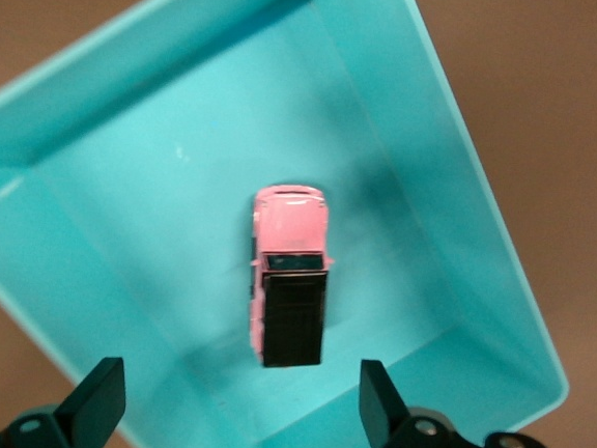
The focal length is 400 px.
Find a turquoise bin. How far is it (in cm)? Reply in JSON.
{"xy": [98, 184], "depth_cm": 27.8}
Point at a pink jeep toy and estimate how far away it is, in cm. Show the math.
Location: (289, 262)
Opposite edges: (289, 365), (294, 185)
Size in pixels = √((294 − 289)² + (365 − 185)²) = 180 px
Actual size ≈ 12.6 cm
Distance from the camera = focal length × actual size / size in pixels = 400 × 12.6 / 180 = 28.0 cm
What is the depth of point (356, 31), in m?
0.237
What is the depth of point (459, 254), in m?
0.284
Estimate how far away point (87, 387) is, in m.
0.126
